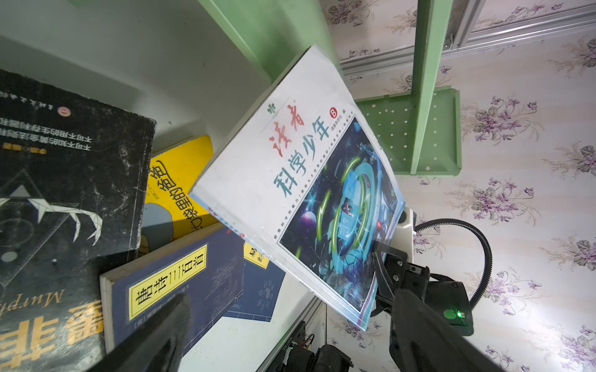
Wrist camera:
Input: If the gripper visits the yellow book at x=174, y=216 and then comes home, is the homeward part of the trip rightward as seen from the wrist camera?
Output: Yes
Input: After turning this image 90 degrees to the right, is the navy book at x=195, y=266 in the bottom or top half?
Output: Top
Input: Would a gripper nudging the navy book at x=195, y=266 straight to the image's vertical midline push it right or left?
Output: Right
